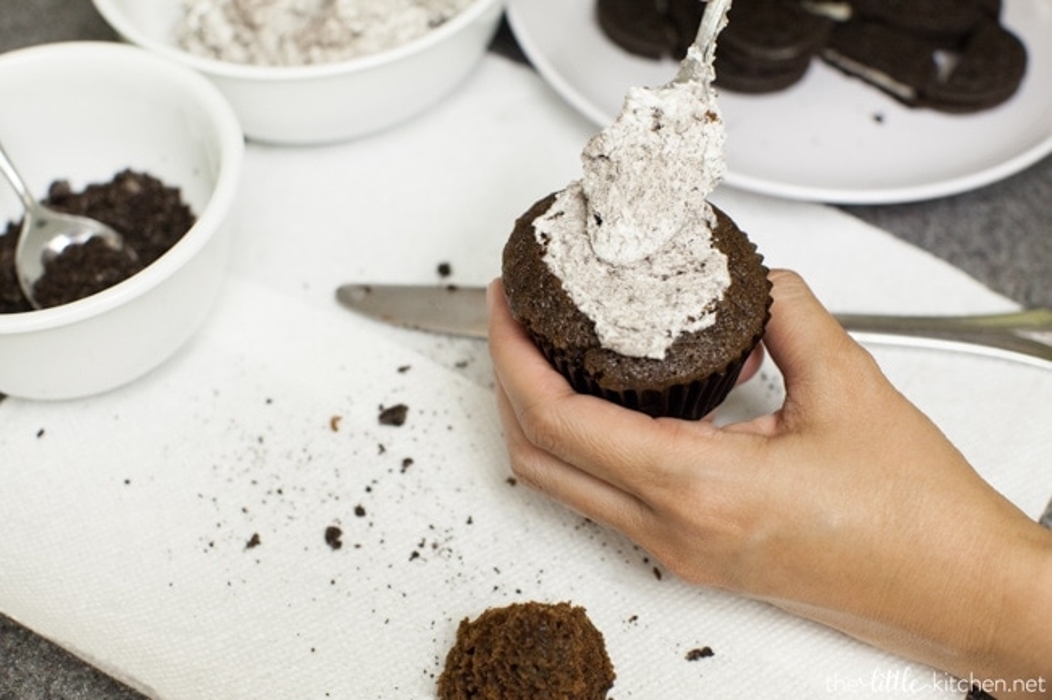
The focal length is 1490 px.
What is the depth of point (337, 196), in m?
0.49
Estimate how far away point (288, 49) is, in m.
0.48
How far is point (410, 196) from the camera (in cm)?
49.4
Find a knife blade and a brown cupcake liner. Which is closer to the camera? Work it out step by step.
Knife blade: pixel (421, 306), depth ≈ 44.9 cm
Brown cupcake liner: pixel (651, 398), depth ≈ 37.5 cm
Depths: 37.5 < 44.9
Closer to the camera: brown cupcake liner
